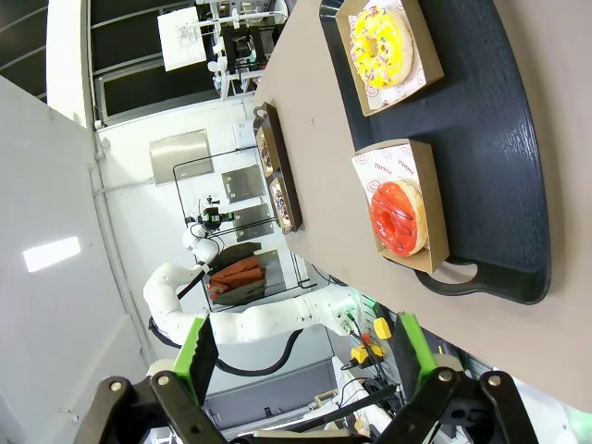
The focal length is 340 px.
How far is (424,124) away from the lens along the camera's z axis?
33.3cm

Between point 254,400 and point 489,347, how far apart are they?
5.237 metres

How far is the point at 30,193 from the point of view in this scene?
2.208 m

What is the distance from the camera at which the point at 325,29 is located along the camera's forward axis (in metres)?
0.427

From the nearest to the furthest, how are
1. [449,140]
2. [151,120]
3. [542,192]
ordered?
1. [542,192]
2. [449,140]
3. [151,120]

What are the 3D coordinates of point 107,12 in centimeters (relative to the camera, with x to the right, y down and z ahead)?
(-271.7, -311.7, 354.2)

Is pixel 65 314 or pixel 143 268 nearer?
pixel 65 314

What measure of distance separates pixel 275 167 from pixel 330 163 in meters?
0.341

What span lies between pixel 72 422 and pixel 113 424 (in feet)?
9.139

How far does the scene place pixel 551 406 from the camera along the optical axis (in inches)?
13.29

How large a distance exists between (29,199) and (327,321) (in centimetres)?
263.0

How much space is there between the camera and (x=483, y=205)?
0.282 m

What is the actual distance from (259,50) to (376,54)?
302.3 cm

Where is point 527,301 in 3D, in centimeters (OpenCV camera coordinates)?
(18.6, 5.8, 22.2)

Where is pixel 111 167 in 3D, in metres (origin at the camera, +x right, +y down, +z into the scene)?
(-2.547, -0.849, 4.075)

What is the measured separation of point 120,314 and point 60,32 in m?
3.845

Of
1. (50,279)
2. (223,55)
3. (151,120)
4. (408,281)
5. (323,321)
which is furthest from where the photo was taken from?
(151,120)

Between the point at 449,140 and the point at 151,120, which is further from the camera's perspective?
the point at 151,120

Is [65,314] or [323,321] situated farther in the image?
[65,314]

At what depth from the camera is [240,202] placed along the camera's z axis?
4.494 metres

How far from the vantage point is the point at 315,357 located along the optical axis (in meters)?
4.888

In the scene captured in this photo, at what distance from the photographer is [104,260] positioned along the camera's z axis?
359.4 cm

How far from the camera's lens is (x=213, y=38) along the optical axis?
298.4 centimetres
